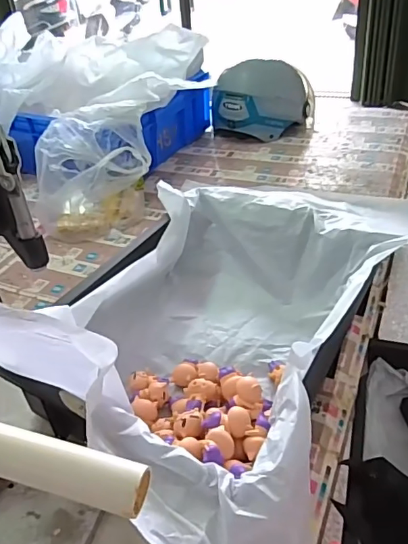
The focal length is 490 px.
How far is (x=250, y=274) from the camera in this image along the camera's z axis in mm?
721

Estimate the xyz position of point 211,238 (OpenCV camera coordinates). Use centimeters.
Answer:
(1.2, -5.2, 76.2)

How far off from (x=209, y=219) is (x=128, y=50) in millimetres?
632

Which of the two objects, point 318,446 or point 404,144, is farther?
point 404,144

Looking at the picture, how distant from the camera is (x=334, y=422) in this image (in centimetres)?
54.7

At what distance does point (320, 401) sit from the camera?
56.4cm

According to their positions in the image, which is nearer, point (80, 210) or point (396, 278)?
point (80, 210)

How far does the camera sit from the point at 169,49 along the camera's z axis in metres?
1.182

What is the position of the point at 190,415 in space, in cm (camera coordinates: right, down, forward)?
(-1.4, 14.0, 48.0)

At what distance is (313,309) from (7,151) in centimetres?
42.9

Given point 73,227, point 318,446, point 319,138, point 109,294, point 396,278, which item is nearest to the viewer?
point 318,446

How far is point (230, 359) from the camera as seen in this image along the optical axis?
1.971ft

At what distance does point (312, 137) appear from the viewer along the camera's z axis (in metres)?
1.143

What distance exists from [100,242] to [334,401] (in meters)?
0.493

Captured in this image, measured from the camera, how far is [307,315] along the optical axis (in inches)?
25.54

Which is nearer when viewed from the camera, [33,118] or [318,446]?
[318,446]

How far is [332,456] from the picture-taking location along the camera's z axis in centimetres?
51.6

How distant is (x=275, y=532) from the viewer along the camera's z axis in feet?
1.249

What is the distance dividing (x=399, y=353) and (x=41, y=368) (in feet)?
1.941

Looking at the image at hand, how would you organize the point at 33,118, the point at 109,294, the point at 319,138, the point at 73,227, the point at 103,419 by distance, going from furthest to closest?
1. the point at 319,138
2. the point at 33,118
3. the point at 73,227
4. the point at 109,294
5. the point at 103,419

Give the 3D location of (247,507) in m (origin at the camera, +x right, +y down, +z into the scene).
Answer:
(0.033, 0.177, 0.374)

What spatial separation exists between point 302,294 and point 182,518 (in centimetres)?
37.0

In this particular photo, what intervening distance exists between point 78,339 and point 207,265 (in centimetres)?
34.8
